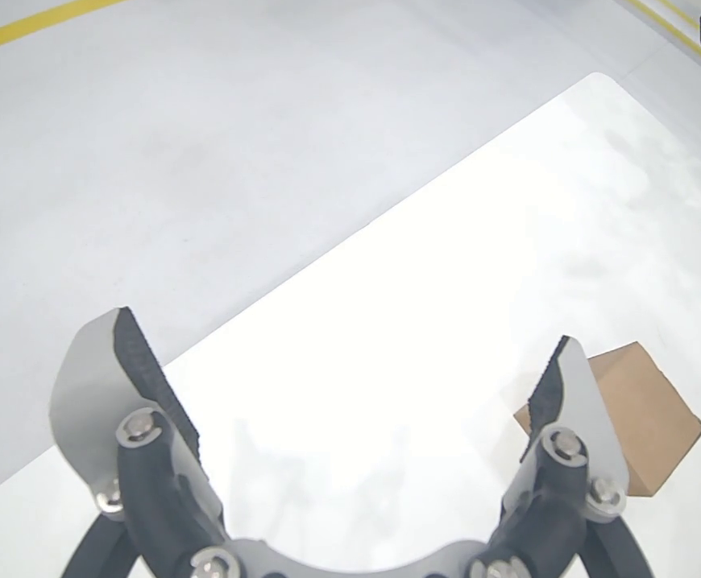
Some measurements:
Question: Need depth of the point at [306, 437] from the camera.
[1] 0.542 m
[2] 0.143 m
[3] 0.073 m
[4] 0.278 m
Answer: [4]

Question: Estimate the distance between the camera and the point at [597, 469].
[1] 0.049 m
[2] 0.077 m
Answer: [2]

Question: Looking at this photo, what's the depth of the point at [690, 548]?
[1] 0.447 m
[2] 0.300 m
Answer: [2]

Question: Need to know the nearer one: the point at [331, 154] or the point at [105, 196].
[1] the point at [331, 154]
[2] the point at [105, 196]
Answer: [2]

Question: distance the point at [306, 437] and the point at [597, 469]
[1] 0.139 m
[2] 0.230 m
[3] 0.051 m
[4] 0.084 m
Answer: [2]

